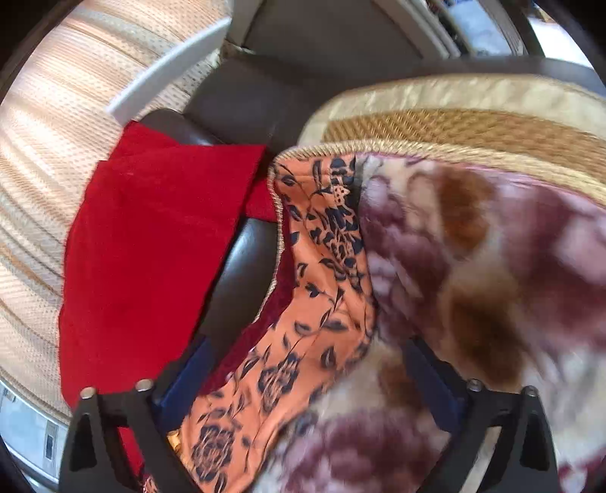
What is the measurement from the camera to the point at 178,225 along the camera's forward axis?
1.184ft

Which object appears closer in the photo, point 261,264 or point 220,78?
point 261,264

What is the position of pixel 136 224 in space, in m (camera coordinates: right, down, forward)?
(-0.340, -0.084, 0.366)

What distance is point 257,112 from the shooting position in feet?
1.39

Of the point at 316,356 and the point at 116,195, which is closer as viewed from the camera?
the point at 316,356

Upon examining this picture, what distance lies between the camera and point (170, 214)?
35.8 cm

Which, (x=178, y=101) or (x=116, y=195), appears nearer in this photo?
(x=116, y=195)

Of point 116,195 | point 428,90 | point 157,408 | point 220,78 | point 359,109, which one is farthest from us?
point 220,78

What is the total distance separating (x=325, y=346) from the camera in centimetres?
21.6

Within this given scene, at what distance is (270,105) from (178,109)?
0.870 ft

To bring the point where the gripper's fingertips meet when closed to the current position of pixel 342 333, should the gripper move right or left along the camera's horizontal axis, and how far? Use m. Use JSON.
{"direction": "right", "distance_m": 0.032}

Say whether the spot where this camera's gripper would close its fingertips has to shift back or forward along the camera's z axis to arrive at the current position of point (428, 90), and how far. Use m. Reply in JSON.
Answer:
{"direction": "forward", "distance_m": 0.043}

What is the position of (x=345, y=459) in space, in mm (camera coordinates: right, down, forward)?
(27, 138, 123)

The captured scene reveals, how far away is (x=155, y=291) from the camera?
380 mm

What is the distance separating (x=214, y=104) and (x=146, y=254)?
38.9cm

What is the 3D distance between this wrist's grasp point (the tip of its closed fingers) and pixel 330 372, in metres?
0.09

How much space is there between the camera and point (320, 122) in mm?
281

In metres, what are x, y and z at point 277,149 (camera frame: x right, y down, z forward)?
(-0.057, -0.219, 0.393)

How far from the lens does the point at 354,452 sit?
12.3 centimetres

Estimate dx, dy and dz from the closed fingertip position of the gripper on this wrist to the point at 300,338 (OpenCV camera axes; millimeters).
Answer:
(-9, 41, 112)

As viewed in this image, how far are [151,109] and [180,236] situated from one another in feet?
1.42

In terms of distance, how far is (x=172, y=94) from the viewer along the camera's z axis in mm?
510

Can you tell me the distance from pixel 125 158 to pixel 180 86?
425mm

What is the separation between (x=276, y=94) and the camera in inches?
16.85

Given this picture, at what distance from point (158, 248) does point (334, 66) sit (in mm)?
539

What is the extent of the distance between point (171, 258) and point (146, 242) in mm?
72

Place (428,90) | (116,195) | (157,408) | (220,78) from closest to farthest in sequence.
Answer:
(157,408), (428,90), (116,195), (220,78)
